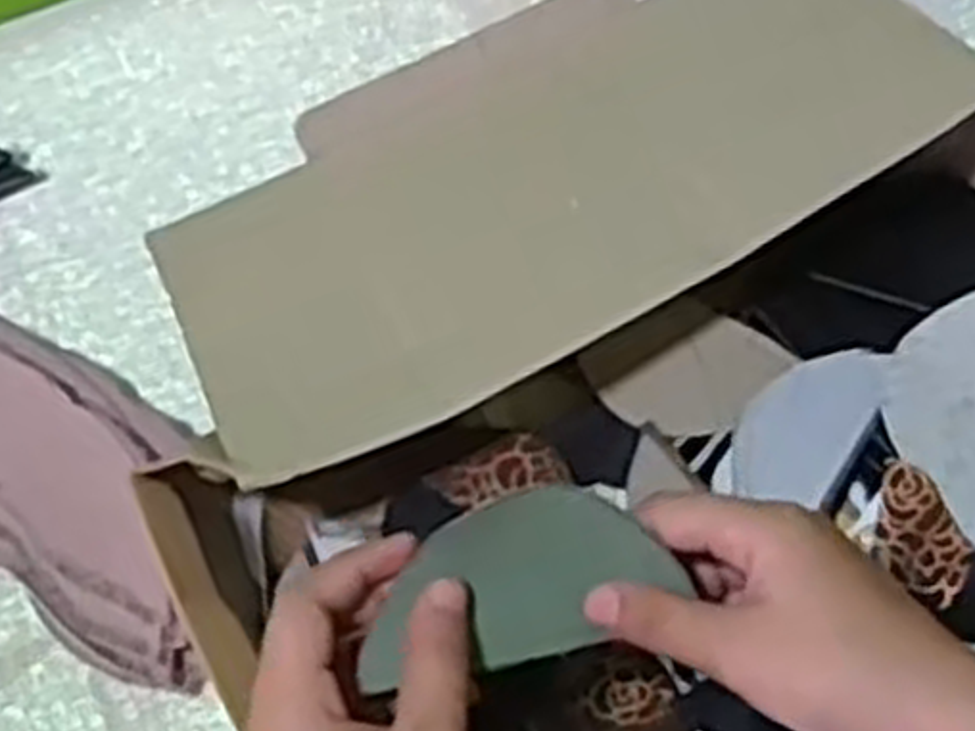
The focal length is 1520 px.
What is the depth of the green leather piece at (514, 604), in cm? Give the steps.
Edges: (355, 664), (693, 575)
Actual size ≈ 10.3 cm
Apparent size = √((693 − 355)² + (664 − 575)²) = 350 px
Distance = focal length × actual size / apparent size = 1520 × 10.3 / 350 = 44.7 cm
